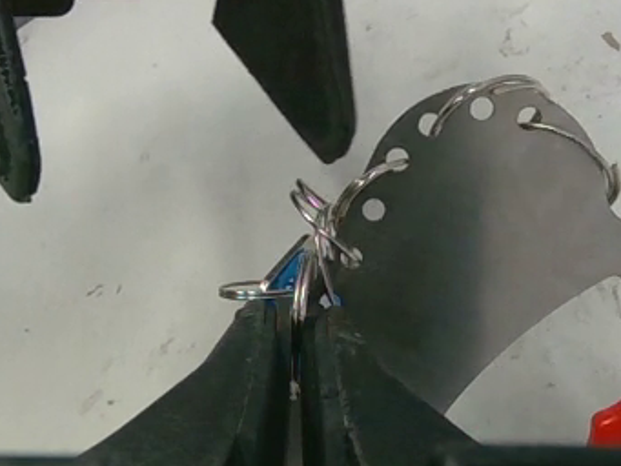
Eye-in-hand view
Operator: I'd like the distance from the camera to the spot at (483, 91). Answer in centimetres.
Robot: 14.2 cm
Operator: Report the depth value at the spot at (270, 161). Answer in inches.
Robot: 13.8 in
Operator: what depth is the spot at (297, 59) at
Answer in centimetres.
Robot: 20.3 cm
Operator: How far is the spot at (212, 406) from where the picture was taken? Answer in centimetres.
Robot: 9.2 cm
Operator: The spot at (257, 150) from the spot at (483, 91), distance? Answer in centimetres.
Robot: 22.5 cm
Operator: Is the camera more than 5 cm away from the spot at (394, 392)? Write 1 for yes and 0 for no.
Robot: 1
